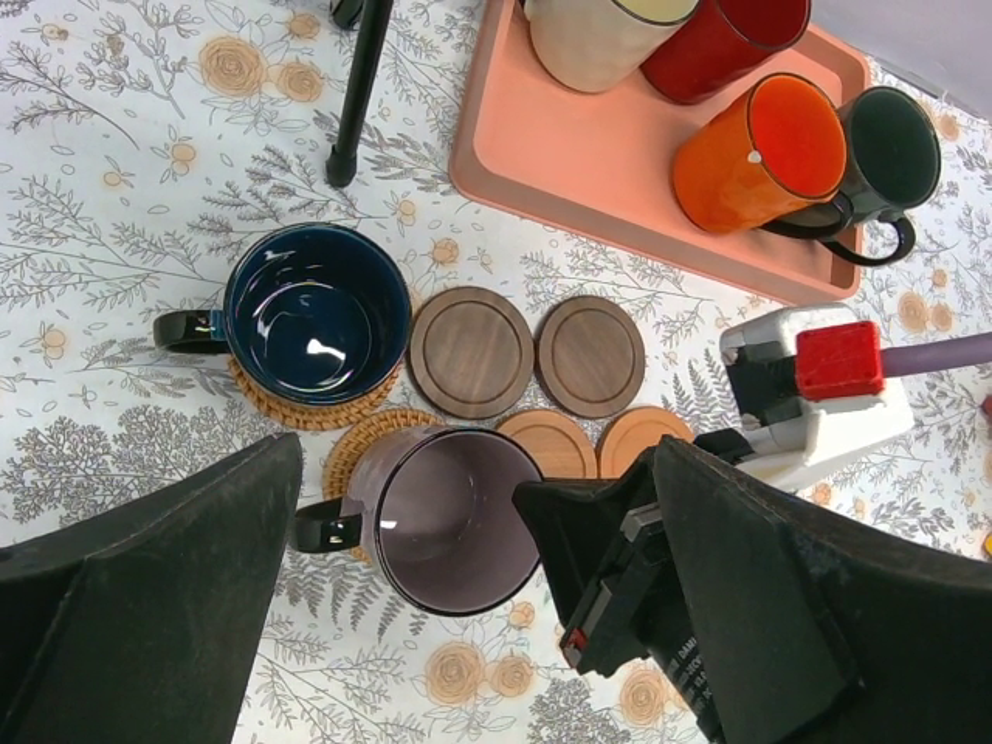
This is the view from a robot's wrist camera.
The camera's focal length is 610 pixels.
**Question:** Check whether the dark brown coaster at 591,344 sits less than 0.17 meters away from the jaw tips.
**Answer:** no

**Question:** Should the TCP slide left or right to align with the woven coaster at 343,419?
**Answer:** left

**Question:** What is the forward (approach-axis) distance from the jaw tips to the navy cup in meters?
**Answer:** roughly 0.177 meters

